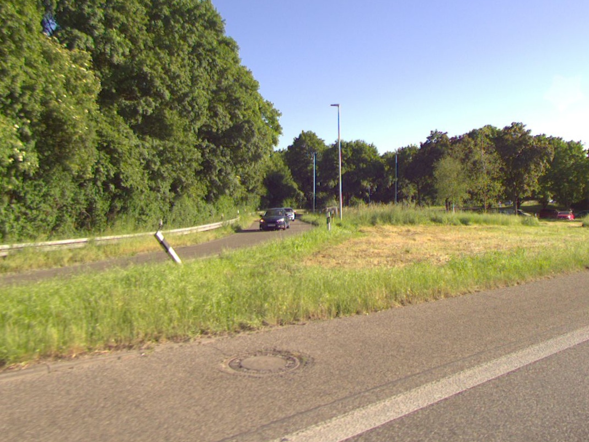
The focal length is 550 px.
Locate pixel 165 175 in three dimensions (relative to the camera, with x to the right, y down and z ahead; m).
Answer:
(-6.51, -2.23, 27.64)

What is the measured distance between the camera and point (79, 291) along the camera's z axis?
6743 mm

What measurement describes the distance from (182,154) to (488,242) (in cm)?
1585

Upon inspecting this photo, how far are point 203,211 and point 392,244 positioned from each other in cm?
2337

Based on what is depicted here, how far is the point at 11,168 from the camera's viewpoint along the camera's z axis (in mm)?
17526

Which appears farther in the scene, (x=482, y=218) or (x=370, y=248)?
(x=482, y=218)

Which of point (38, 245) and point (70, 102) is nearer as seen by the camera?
point (38, 245)

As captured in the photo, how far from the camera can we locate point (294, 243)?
16309 mm

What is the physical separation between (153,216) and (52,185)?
9.14 metres

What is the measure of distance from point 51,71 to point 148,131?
518 inches

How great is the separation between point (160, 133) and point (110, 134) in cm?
694

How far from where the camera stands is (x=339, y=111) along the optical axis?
3998 centimetres

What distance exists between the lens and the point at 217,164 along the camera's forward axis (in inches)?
1522

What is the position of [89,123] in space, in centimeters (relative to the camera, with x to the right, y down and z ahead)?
(-721, -331, 1924)

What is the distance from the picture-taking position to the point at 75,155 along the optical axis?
20341 mm

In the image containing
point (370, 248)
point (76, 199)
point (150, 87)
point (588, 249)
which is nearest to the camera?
point (588, 249)

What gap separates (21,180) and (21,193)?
447mm

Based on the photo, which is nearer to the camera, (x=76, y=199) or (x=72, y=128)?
(x=72, y=128)

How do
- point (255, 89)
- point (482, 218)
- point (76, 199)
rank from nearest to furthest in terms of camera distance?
point (76, 199)
point (482, 218)
point (255, 89)

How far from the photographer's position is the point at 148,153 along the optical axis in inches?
1070

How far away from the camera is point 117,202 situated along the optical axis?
24791 mm

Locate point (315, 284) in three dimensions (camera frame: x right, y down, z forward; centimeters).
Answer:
(29, 87, 782)

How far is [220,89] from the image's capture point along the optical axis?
135 ft
